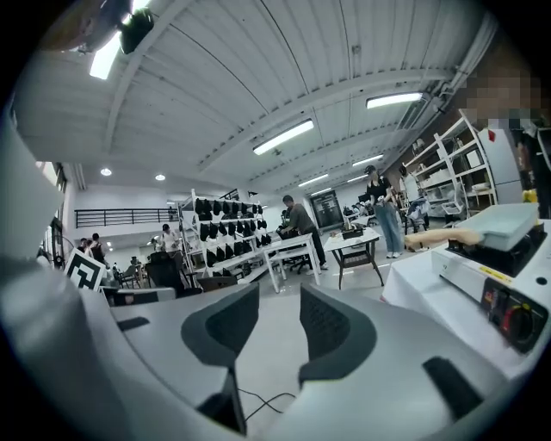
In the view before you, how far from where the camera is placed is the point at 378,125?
8.559 ft

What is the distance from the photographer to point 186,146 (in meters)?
2.043

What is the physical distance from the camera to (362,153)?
4.194 m

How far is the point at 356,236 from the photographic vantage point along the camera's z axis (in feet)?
5.080

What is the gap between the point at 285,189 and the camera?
550.4 cm

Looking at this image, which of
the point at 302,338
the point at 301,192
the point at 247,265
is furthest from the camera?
the point at 301,192

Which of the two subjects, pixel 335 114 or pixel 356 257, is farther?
pixel 335 114

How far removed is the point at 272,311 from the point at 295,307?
34.0 cm

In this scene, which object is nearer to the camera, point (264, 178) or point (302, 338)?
point (302, 338)

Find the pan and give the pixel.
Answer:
(504, 226)

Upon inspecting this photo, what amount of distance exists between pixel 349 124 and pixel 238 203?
133.12 inches

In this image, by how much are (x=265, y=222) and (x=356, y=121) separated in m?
3.644

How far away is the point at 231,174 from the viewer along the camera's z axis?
372.3cm

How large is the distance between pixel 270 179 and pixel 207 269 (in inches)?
152.08

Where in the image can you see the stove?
(491, 276)

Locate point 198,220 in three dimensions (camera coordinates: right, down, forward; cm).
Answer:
(-131.9, -1.0, 195.0)

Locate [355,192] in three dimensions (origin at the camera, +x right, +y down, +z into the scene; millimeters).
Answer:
(3167, -1183, 4759)

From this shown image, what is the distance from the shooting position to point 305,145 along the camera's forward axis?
3.210 m

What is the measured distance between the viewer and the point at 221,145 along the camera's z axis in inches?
94.36
